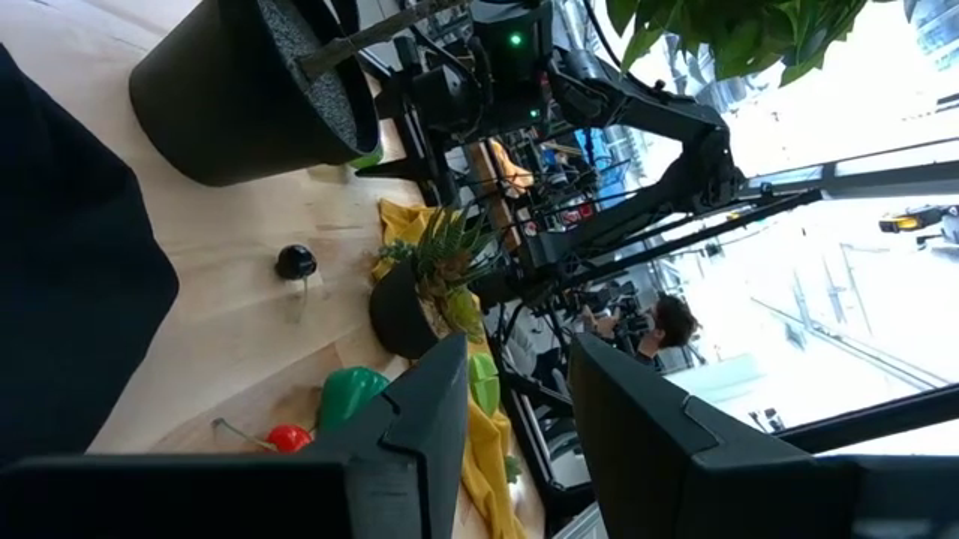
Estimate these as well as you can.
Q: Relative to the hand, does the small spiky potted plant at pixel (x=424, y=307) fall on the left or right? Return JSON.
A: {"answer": "left"}
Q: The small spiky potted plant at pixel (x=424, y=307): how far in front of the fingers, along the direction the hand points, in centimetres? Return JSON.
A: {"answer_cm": 28.6}
